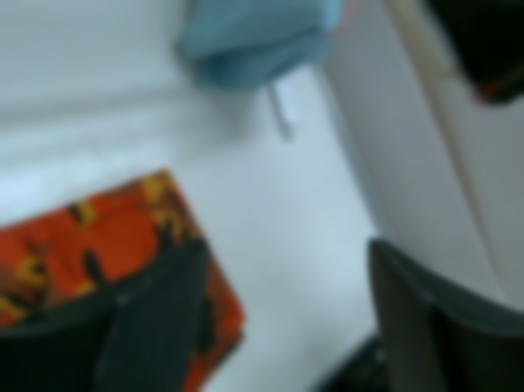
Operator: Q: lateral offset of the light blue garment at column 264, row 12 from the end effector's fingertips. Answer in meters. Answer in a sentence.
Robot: Measured sideways from the fingers, the position of the light blue garment at column 264, row 12 is 0.038 metres left.
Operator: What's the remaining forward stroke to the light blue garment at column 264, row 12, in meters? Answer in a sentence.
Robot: The along-axis distance from the fingertips to the light blue garment at column 264, row 12 works out to 0.396 metres.
